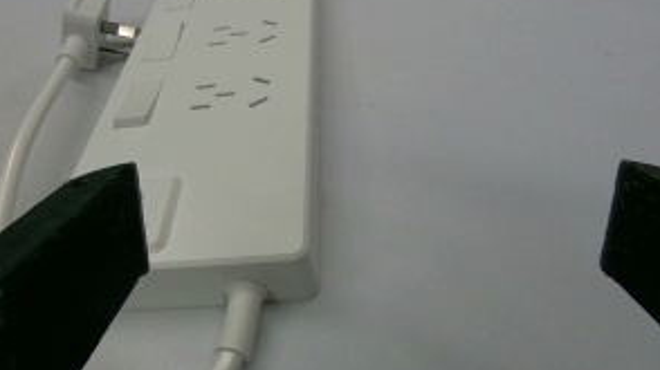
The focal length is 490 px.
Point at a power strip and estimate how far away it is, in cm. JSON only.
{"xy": [209, 113], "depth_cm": 18.8}
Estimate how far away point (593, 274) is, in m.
0.150
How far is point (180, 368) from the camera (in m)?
0.143
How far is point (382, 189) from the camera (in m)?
0.184
